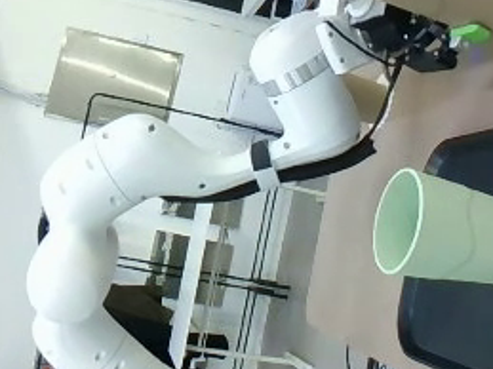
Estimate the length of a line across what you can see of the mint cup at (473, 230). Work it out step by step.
True size ≈ 7.0 cm
Endpoints: (468, 279), (478, 192)
Apparent size = √((478 − 468)² + (279 − 192)²) = 88 px
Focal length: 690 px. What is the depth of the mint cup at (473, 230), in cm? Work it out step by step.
Distance = focal length × true size ÷ apparent size = 690 × 7.0 ÷ 88 = 54.9 cm
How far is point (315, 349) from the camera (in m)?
3.548
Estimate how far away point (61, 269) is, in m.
0.850
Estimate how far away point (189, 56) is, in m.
4.492
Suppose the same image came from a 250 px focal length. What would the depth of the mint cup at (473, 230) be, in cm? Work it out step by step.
Distance = focal length × true size ÷ apparent size = 250 × 7.0 ÷ 88 = 19.9 cm
